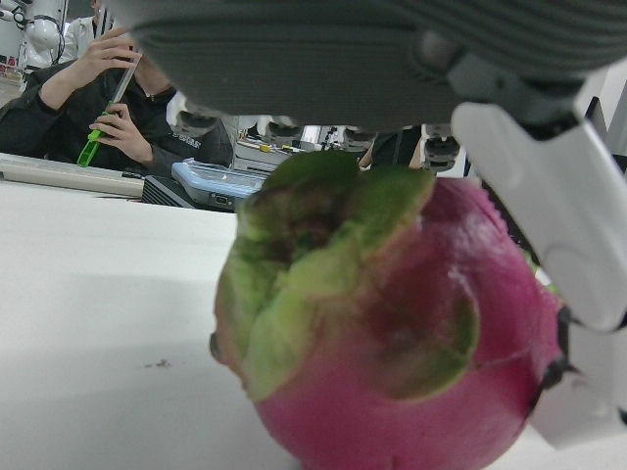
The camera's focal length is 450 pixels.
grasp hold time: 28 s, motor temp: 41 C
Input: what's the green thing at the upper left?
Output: It's a long, thin green tool or stick-like item held in a person's hands.
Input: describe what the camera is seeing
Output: A robotic hand is around a pink dragon fruit with green flaps over a white table, with a person in dark clothing handling a green item in the background.
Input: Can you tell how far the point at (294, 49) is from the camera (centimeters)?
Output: 7.9 cm
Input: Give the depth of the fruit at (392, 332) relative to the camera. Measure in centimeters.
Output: 9.4 cm
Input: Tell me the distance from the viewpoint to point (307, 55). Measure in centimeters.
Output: 8.0 cm
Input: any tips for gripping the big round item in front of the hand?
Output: Wrap the fingers around its round body with gentle, even force so the skin doesn't bruise, and avoid pulling on the leafy flaps.
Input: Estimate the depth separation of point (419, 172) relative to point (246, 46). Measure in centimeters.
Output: 2.6 cm
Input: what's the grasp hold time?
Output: The grasp hold time is 28 s.
